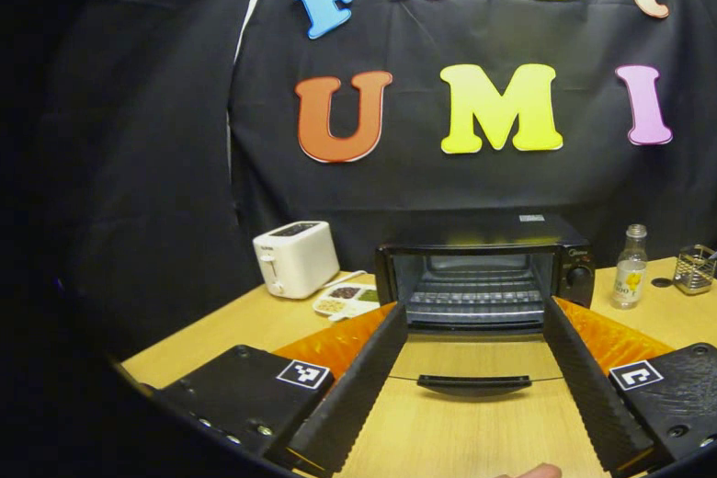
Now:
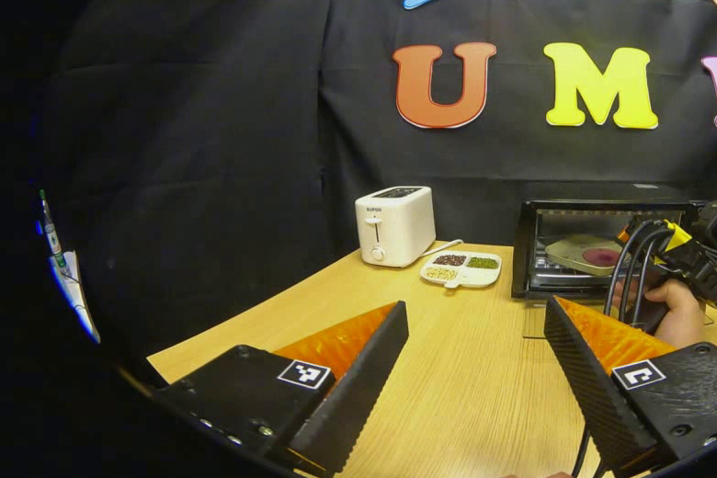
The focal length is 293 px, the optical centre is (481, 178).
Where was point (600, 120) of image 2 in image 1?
[498, 145]
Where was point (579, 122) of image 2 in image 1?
[476, 149]
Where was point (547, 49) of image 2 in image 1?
[444, 73]
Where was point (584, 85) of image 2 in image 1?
[481, 108]
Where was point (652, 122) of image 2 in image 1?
[555, 143]
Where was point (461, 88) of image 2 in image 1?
[358, 120]
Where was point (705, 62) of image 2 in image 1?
[620, 72]
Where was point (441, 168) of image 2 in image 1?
[342, 201]
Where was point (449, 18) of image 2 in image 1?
[350, 47]
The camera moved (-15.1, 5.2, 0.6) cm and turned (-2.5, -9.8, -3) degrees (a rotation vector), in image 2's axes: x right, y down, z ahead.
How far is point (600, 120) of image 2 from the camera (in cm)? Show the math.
Match in image 1: (498, 145)
Lens distortion: too large to triangulate
Estimated depth ≈ 77.4 cm
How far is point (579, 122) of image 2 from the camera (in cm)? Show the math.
Match in image 1: (476, 149)
Lens distortion: too large to triangulate
Estimated depth ≈ 77.8 cm
